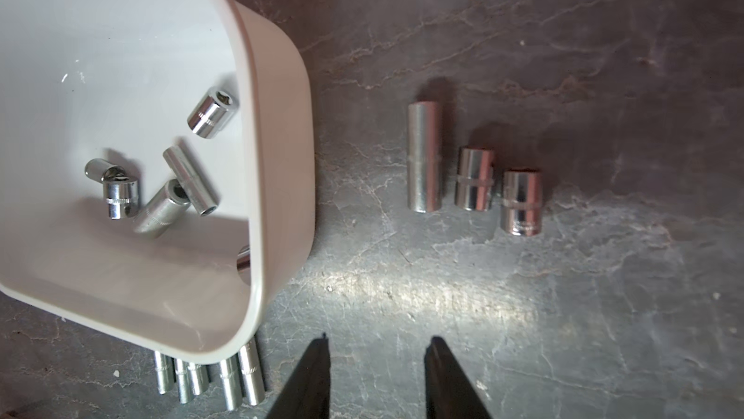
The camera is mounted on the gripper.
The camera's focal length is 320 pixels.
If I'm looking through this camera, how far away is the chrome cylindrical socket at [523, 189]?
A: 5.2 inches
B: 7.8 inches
A
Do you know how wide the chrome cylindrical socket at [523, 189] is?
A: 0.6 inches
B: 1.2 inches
A
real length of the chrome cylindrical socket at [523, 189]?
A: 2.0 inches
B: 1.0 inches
B
